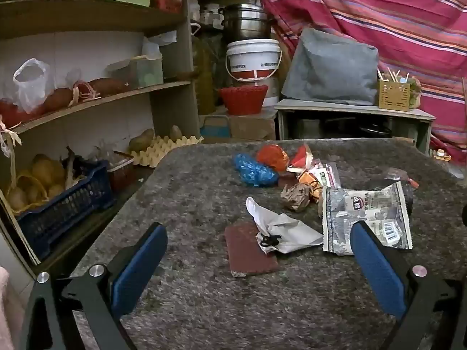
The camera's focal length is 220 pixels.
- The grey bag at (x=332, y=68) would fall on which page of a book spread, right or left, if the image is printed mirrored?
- left
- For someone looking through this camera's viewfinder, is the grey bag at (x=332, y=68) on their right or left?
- right
